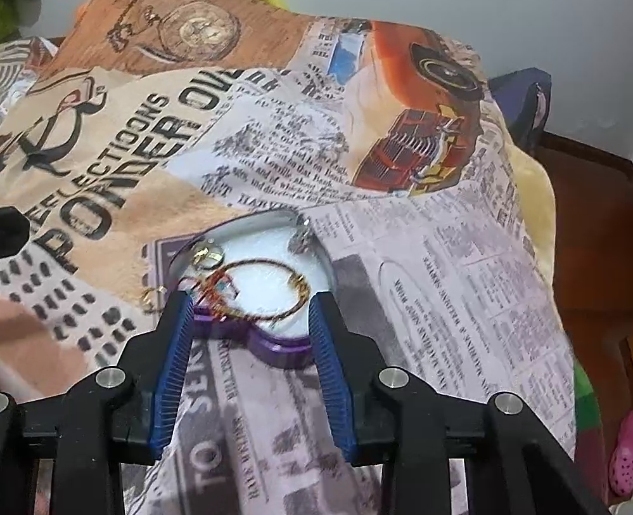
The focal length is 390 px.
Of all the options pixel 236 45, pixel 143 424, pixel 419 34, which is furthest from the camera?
pixel 419 34

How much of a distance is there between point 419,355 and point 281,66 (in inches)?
17.72

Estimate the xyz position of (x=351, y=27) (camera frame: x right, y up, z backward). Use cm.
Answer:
(9.0, 46.0, -70.0)

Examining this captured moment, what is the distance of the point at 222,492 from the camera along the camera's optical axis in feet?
0.53

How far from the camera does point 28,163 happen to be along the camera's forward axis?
26.0 cm

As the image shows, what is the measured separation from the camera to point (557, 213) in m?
1.32

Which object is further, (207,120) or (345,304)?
(207,120)

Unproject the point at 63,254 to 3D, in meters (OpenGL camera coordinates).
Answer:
(-0.175, -0.002, -0.233)

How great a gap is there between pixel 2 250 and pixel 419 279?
0.24 metres

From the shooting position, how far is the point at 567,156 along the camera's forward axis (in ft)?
5.19

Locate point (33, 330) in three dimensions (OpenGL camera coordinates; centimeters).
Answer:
(-16.4, -4.9, -18.5)

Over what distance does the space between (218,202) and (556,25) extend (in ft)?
5.15

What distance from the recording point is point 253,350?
0.22 meters

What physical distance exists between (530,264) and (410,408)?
303 mm

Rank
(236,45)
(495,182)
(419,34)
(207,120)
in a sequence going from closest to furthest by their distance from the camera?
(207,120)
(495,182)
(236,45)
(419,34)

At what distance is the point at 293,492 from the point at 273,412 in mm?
46

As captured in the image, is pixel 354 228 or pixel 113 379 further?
pixel 354 228

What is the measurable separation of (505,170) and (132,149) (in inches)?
16.12

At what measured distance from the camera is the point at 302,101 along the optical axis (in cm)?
39.2

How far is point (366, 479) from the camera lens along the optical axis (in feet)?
0.56

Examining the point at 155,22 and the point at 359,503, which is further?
the point at 155,22

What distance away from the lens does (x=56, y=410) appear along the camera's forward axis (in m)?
0.06

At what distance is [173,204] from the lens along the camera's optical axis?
0.911 ft
